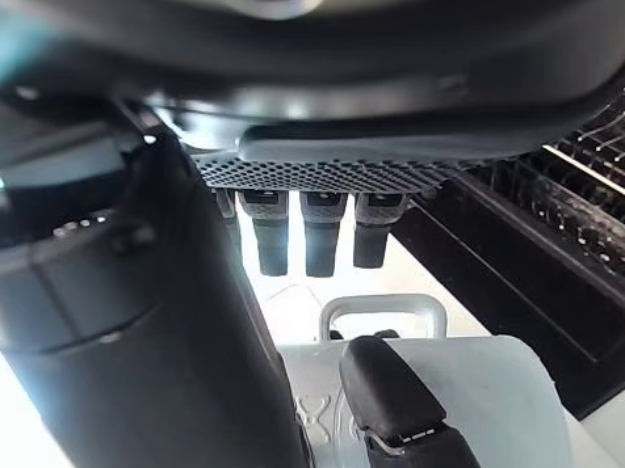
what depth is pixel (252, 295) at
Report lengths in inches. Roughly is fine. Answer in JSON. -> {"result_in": 3}
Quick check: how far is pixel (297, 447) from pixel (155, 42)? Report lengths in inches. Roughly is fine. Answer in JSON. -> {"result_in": 3}
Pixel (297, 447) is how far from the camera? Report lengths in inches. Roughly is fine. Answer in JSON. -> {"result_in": 3}
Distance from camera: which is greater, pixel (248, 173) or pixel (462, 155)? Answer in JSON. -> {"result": "pixel (248, 173)"}
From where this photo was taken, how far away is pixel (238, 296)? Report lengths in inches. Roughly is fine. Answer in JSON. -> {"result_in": 3}
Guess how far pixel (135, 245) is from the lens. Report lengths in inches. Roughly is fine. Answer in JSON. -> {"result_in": 2}
